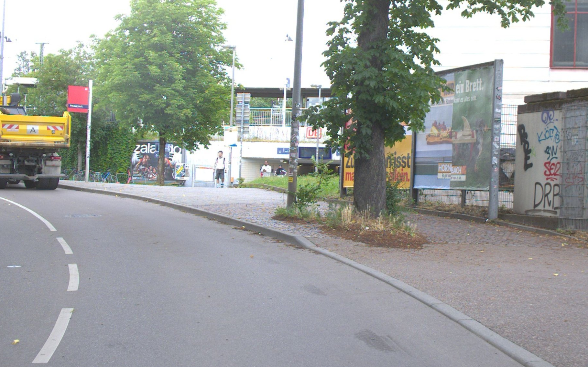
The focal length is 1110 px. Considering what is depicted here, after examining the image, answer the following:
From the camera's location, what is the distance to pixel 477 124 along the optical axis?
23.5 metres

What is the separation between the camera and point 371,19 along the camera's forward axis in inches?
746

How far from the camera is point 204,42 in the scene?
55680 millimetres

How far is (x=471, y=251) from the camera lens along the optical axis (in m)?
17.1

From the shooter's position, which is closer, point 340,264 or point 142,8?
point 340,264

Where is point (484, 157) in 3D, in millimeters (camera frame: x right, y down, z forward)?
(3967, -542, 23083)

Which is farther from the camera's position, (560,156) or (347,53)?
(560,156)

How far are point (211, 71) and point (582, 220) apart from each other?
3770 centimetres

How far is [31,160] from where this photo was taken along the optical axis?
37625 millimetres

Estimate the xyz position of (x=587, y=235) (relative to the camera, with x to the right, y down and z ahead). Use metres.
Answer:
(5.19, 0.91, 19.65)

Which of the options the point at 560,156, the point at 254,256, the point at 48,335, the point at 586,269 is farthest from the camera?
the point at 560,156

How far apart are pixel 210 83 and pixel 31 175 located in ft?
63.7

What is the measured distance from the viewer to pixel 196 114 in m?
54.3

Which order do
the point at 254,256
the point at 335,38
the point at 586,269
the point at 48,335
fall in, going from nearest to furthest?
the point at 48,335 → the point at 586,269 → the point at 254,256 → the point at 335,38

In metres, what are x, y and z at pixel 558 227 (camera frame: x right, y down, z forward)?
(4.89, 0.81, 20.51)

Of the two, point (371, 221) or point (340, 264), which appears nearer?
point (340, 264)

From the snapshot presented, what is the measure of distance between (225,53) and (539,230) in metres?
37.8

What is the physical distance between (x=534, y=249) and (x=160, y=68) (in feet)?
123

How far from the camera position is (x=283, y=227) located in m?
20.8

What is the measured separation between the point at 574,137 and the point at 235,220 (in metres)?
7.35

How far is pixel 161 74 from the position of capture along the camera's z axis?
2117 inches

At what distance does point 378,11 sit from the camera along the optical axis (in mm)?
19158

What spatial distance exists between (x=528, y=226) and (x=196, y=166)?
49.7 m
